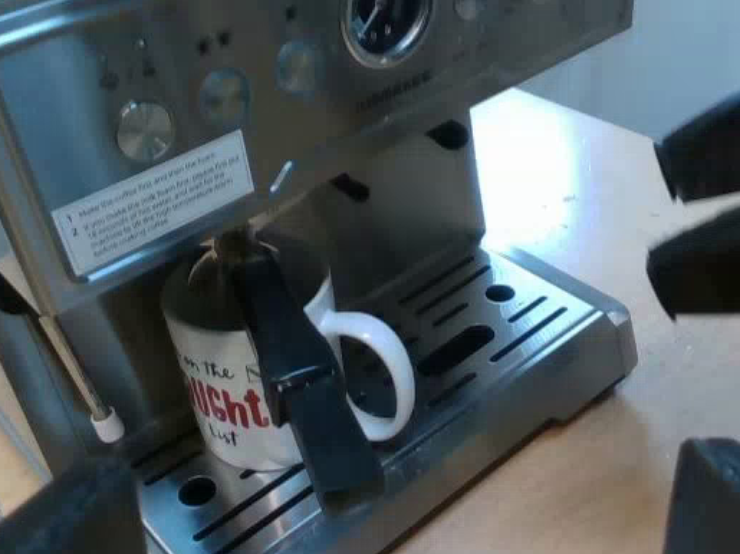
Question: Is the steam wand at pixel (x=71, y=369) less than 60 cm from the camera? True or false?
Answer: True.

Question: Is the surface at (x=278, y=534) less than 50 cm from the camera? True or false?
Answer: True.

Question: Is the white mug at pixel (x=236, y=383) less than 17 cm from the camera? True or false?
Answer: False.

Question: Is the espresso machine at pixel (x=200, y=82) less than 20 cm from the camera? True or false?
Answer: False.

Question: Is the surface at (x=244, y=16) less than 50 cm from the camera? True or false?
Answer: True.

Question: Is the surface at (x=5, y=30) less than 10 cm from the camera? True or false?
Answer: False.

